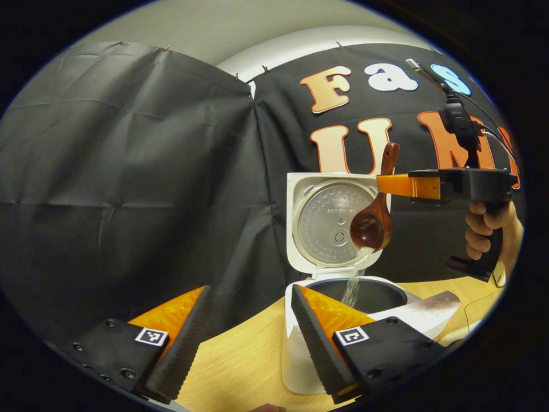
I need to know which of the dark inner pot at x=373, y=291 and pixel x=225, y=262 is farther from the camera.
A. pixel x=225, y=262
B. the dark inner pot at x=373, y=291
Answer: A.
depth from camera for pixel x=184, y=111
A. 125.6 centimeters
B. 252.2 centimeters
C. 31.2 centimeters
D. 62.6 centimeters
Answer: D.
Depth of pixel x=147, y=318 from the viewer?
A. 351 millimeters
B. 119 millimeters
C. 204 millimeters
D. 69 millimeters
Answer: D.
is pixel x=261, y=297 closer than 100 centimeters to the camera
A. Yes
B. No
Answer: A.
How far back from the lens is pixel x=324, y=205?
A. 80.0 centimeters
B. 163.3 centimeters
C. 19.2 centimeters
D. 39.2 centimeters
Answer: D.
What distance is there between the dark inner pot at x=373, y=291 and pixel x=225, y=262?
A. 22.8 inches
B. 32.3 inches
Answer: A.
